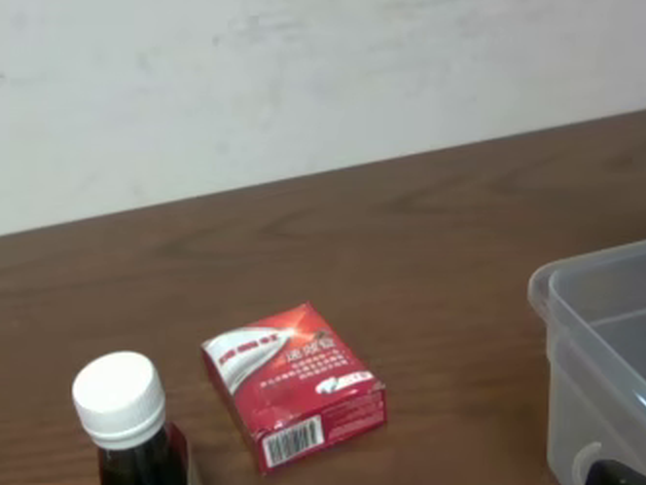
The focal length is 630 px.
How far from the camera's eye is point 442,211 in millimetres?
532

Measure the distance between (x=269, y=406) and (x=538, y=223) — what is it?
0.936 feet

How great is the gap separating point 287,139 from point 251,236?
0.399 ft

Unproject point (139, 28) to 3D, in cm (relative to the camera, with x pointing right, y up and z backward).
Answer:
(-15.7, 18.1, -53.2)

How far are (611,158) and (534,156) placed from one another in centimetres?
6.4

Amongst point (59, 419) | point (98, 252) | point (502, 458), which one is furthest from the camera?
point (98, 252)

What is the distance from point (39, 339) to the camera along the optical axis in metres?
0.428

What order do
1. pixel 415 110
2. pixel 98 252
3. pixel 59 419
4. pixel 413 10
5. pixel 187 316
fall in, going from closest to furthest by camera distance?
1. pixel 59 419
2. pixel 187 316
3. pixel 98 252
4. pixel 413 10
5. pixel 415 110

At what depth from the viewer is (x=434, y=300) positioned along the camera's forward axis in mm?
425

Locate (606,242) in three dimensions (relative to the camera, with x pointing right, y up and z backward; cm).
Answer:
(19.9, -0.1, -46.6)

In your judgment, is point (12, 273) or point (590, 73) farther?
point (590, 73)

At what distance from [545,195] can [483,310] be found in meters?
0.170

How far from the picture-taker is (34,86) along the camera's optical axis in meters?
0.535

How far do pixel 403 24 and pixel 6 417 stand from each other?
452 millimetres

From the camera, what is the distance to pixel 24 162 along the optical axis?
562 mm

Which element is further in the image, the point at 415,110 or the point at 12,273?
the point at 415,110

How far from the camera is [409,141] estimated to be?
631mm

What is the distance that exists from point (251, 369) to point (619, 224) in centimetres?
30.7

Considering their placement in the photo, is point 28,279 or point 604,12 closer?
point 28,279

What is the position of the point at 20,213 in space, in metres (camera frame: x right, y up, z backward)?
(-0.290, 0.028, -0.582)

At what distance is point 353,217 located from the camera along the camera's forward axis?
542 millimetres

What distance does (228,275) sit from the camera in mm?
479

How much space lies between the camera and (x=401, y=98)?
1.999 feet
